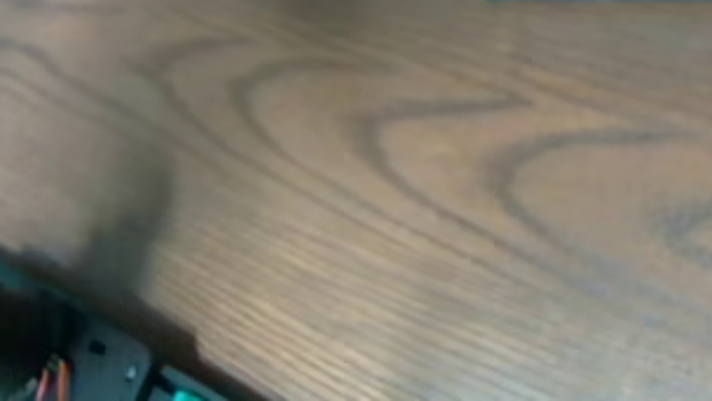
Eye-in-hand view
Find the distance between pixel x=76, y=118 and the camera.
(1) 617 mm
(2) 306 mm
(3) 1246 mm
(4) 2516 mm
(1)
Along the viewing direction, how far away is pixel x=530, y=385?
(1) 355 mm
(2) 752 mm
(1)
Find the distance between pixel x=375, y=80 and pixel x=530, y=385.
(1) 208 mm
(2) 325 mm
(1)
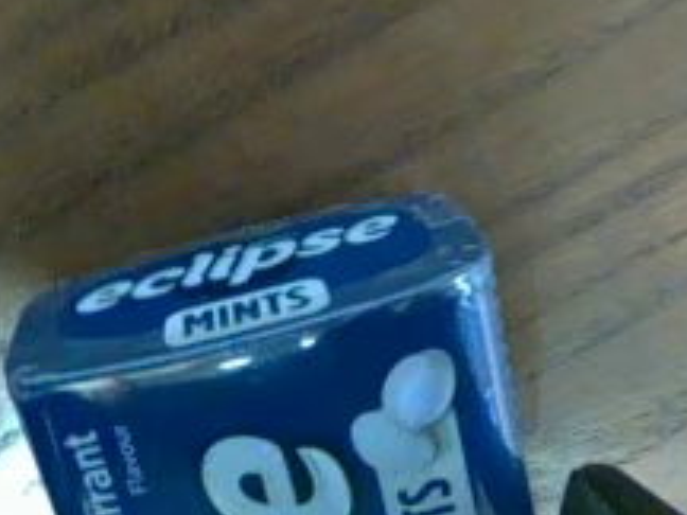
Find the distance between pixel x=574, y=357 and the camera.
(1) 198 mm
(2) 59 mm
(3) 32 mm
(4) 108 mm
(4)
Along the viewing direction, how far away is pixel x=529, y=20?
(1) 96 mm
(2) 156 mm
(1)
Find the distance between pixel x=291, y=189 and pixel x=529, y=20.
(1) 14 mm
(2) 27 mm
(2)
